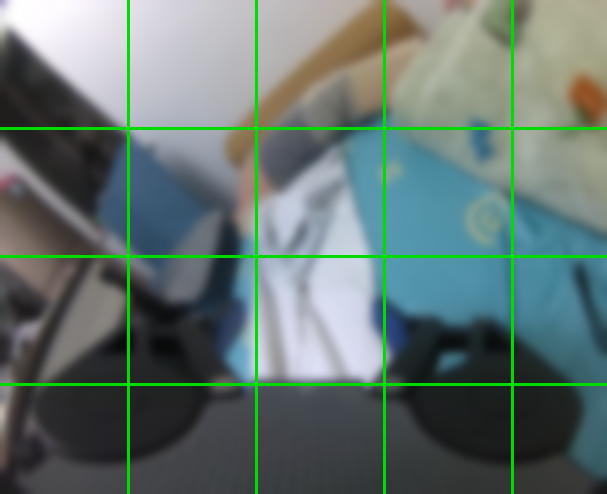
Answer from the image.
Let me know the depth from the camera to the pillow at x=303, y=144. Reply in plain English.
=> It's roughly 656 millimeters from the lens.
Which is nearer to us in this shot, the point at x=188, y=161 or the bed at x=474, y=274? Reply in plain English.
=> The bed at x=474, y=274, I think.
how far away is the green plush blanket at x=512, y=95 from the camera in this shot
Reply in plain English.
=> Around 202 millimeters.
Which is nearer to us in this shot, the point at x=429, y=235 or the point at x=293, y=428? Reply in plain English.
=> The nearer one is the point at x=293, y=428.
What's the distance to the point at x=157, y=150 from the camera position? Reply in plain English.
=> Approximately 1150 millimeters.
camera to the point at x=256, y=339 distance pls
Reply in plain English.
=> About 423 millimeters.
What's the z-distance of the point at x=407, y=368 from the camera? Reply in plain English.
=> Roughly 62 millimeters from the viewpoint.
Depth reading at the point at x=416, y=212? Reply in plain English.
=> Estimated at 362 millimeters.
